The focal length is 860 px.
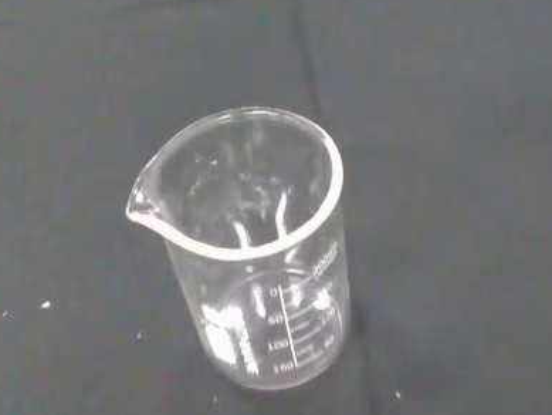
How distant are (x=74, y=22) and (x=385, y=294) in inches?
10.08

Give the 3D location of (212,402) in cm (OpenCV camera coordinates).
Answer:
(-2.5, 7.8, 35.2)

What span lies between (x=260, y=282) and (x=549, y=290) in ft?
0.46

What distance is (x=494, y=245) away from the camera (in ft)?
1.25

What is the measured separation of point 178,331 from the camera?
1.228 ft

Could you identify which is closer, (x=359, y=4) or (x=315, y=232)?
(x=315, y=232)

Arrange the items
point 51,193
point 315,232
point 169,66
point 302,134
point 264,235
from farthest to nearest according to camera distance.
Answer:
point 169,66
point 51,193
point 264,235
point 302,134
point 315,232

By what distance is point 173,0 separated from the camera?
51.2 centimetres

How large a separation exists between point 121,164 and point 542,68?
22.2 centimetres

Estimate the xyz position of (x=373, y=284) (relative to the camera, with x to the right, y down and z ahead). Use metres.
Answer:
(0.043, 0.034, 0.376)

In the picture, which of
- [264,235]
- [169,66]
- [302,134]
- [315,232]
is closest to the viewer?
[315,232]

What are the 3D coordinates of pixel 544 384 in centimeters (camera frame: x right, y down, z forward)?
(10.6, 7.0, 33.9)

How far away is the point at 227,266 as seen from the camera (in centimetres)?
28.6

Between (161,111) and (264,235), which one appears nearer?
(264,235)

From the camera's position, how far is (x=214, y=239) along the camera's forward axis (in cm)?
34.5

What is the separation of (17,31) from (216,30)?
114mm

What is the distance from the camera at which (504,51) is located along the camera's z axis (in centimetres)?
45.7

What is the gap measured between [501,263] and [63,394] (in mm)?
192

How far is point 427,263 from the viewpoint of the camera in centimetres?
38.0

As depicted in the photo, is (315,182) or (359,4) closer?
(315,182)

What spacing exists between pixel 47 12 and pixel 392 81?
20.9 cm

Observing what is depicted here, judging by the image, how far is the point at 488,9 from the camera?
1.572 ft

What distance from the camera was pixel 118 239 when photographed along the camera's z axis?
1.343ft
